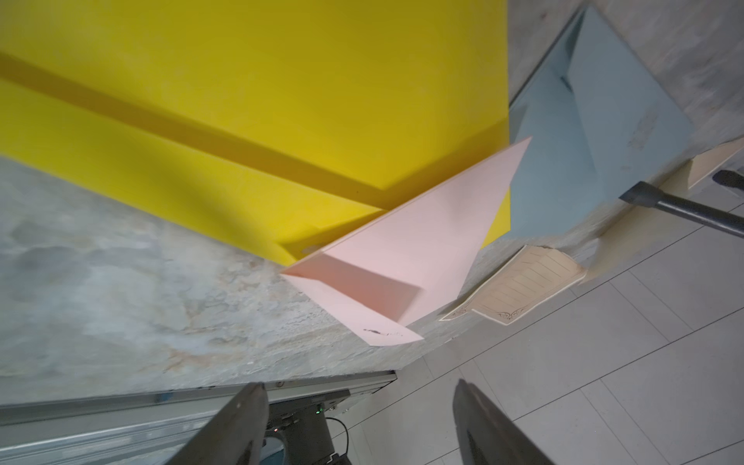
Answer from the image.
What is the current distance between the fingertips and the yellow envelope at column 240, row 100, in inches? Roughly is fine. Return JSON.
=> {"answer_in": 4}
